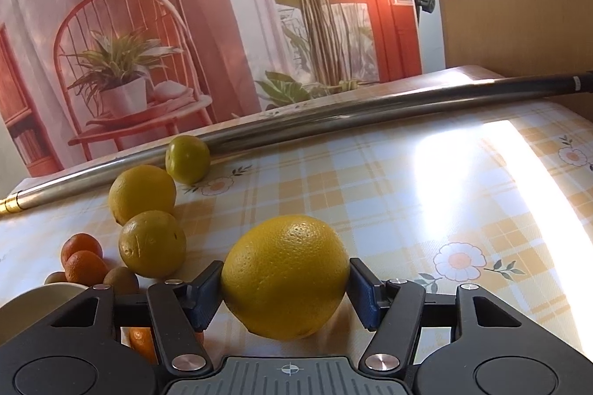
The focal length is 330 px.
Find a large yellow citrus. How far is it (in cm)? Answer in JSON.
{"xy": [286, 276], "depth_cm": 11.1}
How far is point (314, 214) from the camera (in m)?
0.23
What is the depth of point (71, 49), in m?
0.66
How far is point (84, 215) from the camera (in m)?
0.32
